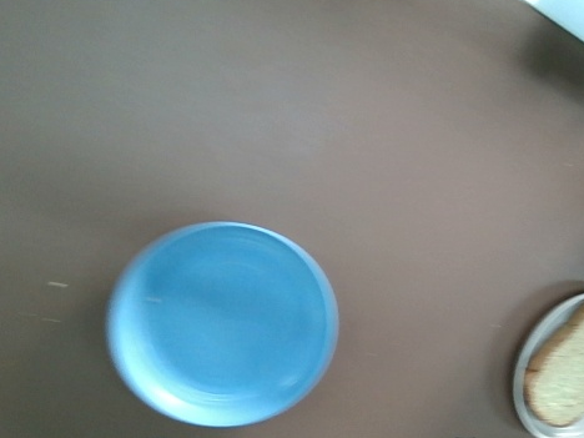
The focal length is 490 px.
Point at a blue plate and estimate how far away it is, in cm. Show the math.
Position in the image: (223, 323)
Opposite edges: (222, 222), (222, 426)
Size in the image = 426 − 222 = 204 px
Actual size ≈ 19.8 cm
Depth = focal length × actual size / size in the image = 490 × 19.8 / 204 = 47.6 cm
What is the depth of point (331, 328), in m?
0.498
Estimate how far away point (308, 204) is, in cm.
46.4
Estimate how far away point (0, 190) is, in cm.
39.7
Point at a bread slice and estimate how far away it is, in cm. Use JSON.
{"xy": [577, 367], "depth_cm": 57.4}
